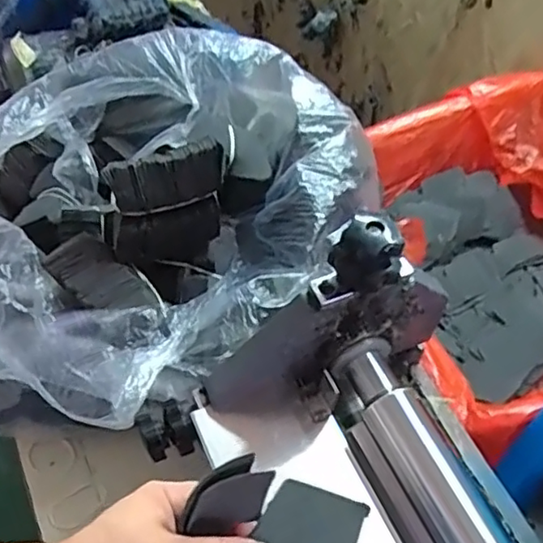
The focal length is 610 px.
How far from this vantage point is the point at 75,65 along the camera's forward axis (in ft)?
2.12

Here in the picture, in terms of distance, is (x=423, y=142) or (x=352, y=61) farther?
(x=352, y=61)

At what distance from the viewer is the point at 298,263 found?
528 millimetres

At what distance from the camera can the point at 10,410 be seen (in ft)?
1.83

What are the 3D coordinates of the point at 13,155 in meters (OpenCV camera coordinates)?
(-0.281, -0.124, 0.655)

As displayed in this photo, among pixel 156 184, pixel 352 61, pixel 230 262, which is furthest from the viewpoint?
pixel 352 61

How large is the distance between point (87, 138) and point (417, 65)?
558 mm

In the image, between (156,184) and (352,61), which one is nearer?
(156,184)

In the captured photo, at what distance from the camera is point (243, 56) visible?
60.6cm

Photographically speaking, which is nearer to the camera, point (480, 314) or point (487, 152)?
point (480, 314)

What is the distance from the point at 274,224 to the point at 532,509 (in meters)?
0.34

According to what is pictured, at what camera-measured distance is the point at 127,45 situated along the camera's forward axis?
2.060 feet

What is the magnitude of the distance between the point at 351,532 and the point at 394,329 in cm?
16.6

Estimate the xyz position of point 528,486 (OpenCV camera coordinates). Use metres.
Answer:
(0.225, 0.193, 0.548)

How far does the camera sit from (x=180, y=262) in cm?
56.8

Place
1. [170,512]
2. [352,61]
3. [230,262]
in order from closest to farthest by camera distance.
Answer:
[170,512]
[230,262]
[352,61]

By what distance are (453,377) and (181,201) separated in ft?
0.97

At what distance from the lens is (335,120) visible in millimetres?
586

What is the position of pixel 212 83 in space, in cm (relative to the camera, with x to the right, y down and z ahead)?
(-5.9, -17.5, 60.8)

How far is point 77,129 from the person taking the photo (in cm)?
63.3

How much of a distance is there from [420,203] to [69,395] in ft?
1.54

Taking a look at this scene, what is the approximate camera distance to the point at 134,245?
1.707ft

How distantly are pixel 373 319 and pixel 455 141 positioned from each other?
396 millimetres
